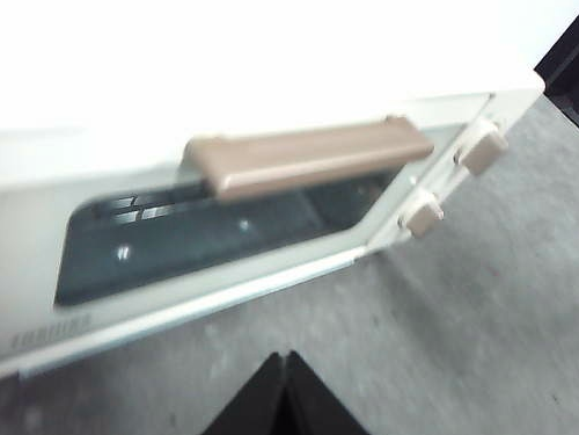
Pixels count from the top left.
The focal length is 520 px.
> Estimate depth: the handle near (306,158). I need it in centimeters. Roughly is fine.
Looks like 23 cm.
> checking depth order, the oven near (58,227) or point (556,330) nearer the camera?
Closer: the oven near (58,227)
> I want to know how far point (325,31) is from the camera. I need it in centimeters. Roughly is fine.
Depth: 29 cm.
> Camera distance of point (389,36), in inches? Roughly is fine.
Somewhere near 12 in.
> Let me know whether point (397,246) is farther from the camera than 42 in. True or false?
false
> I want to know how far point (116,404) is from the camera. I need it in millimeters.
About 320 mm from the camera.
